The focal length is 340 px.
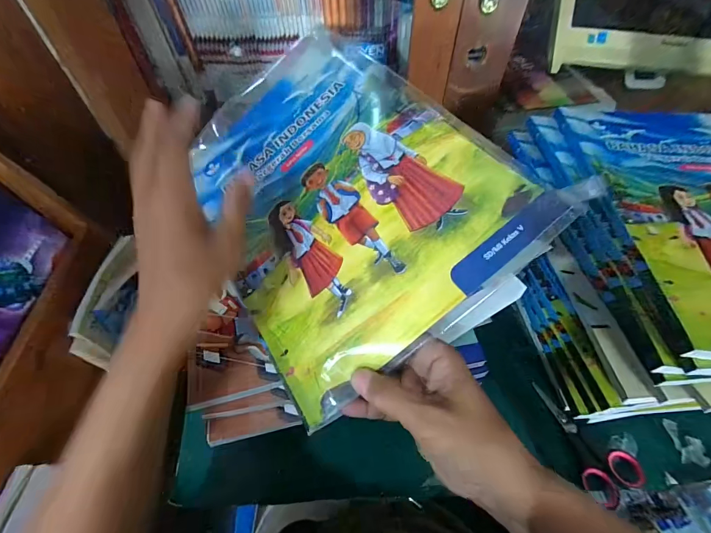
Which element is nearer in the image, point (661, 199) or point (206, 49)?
point (661, 199)

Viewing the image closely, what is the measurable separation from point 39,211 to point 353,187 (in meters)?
0.623

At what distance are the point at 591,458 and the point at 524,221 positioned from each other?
271mm

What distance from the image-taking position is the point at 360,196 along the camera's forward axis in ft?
0.826

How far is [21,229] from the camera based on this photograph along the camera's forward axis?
54.5 cm

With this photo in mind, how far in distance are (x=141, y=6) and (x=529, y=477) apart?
2.488 ft

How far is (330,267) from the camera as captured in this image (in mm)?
238

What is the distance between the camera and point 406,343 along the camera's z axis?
0.666ft

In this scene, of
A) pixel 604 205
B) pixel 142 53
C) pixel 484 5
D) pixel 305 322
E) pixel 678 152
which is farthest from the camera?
pixel 142 53

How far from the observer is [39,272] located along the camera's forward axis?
1.841ft

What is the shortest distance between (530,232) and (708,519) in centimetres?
73.6

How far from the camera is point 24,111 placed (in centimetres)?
69.0

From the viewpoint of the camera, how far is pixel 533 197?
205mm

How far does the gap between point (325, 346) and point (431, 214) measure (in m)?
0.110

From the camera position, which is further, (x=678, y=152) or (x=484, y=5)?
(x=484, y=5)

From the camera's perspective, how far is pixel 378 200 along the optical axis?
0.243 meters

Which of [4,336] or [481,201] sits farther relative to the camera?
[4,336]

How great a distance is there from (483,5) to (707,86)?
51.3 centimetres

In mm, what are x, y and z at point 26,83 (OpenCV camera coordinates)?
(-665, -371, 684)

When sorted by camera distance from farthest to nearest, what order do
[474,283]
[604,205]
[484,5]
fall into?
[484,5] > [604,205] > [474,283]

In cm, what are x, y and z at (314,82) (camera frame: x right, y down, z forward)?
(-4.0, -17.9, 32.9)

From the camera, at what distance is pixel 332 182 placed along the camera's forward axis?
0.270m

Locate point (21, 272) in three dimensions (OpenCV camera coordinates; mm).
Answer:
(-528, 9, 534)
